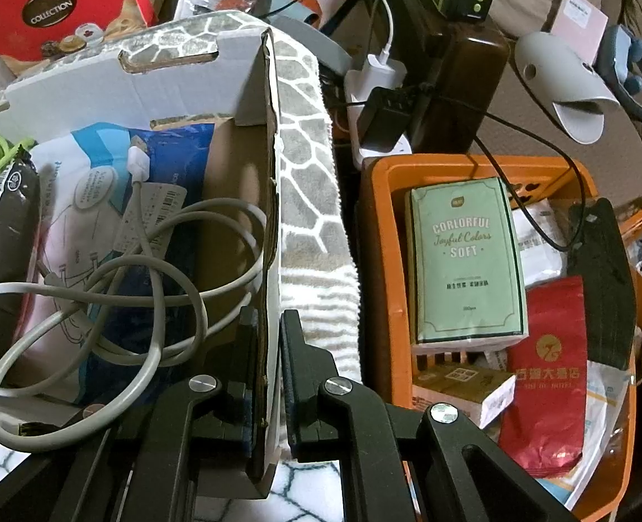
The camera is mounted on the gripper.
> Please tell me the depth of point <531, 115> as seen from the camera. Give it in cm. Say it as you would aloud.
Forty-five centimetres
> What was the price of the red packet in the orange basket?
The photo does not reveal its price.
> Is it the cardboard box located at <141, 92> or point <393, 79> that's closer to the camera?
The cardboard box located at <141, 92>
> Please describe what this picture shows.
The picture shows an open box holding packaged items and a coiled pale cable beside an orange basket of assorted packages, with black gripper parts in the foreground and plugs and cables in the background.
